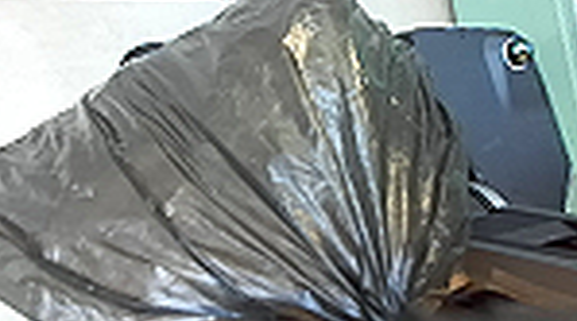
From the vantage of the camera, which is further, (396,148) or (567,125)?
(567,125)

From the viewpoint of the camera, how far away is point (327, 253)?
0.409ft

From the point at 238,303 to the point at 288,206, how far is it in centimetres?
4.0

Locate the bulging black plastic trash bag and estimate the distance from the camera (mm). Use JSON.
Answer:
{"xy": [253, 152], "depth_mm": 138}

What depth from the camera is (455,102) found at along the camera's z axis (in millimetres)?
533

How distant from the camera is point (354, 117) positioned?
0.136m

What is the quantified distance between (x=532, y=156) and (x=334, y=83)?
1.799 feet

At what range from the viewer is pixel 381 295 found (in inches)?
4.88

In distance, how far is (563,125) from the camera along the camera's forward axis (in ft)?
1.994

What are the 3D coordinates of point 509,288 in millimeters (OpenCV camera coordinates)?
(147, 85, 231)

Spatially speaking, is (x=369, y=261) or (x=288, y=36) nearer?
(x=369, y=261)

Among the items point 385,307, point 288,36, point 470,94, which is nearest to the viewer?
point 385,307

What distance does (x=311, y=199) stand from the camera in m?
0.128

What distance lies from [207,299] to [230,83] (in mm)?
88

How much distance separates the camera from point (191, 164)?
0.149m

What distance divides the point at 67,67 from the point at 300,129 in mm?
717

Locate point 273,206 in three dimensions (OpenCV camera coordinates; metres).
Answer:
(-0.006, 0.017, 0.131)

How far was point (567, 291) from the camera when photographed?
20.6 centimetres
